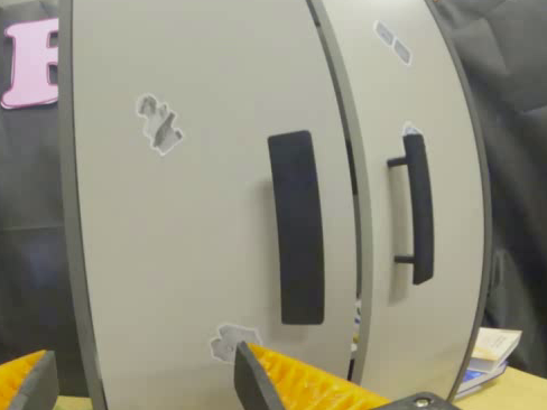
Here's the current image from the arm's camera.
Distance from point (139, 165) to point (47, 254) (cm)? Reply in plain English.
=> That's roughly 61.1 centimetres.
How far is point (15, 331) from me, looking through this camera (cm)? Reply in plain English.
=> It's 71.0 centimetres away.
How far is point (58, 268) beyond point (90, 104) as seen from the camera (cm)? Reply in plain English.
=> By about 41.9 centimetres.
Would you say point (139, 165) lies more than 22 centimetres from where the camera is? (Y/N)
=> Y
Say how far point (15, 331) is from point (90, 104). In cm, please. Reply in plain English.
=> Roughly 78.1 centimetres.
Point (121, 115) — depth (cm)? Reply in plain English.
=> The camera is 35.0 centimetres from point (121, 115).
